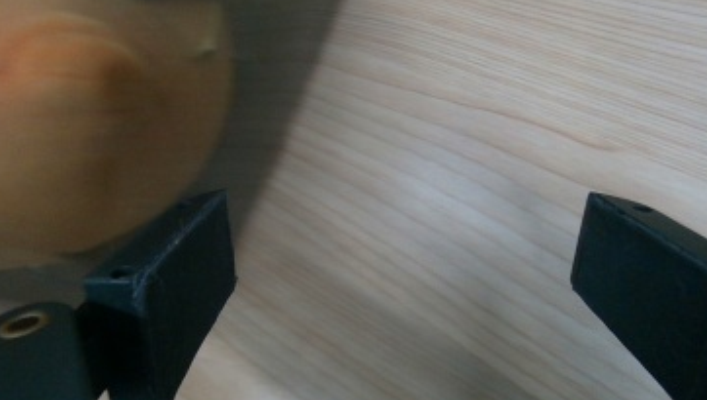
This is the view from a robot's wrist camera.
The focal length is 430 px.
Comparing the point at column 389, row 358 with the point at column 661, row 354, the nearer to the camera is the point at column 661, row 354.
A straight line from the point at column 411, row 133 to the point at column 448, row 164 would be 0.019 meters long.
The point at column 192, row 301 and the point at column 411, row 133 differ in depth, and the closer of them is the point at column 192, row 301.
The point at column 448, row 164 appears at a camera distance of 0.148 meters.
The point at column 331, row 172 is at a depth of 0.156 meters.
The point at column 295, row 250 sits 0.145 meters from the camera.
The vector from the point at column 192, row 301 to the point at column 331, row 172 has a length of 0.085 meters.
